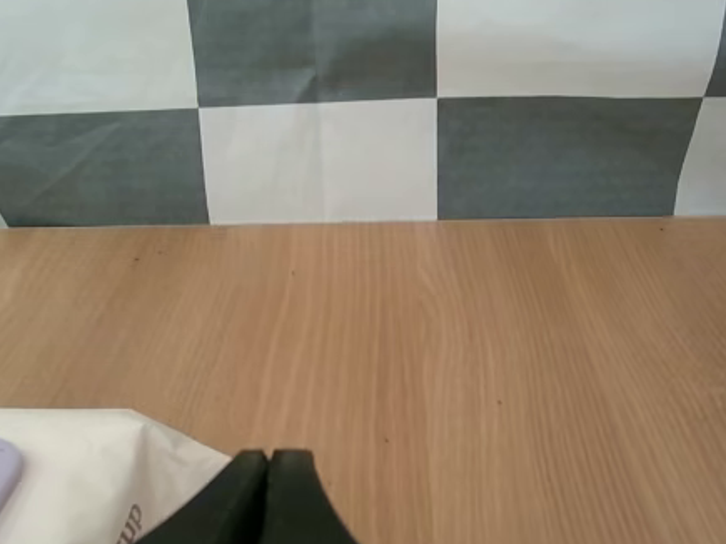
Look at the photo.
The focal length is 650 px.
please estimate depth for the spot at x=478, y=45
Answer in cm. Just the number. 39.4
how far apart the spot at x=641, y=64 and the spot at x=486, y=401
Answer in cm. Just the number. 22.8
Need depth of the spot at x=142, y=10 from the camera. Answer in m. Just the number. 0.403
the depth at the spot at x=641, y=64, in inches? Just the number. 15.2
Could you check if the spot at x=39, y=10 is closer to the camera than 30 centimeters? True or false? false
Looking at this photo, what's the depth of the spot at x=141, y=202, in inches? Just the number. 17.4
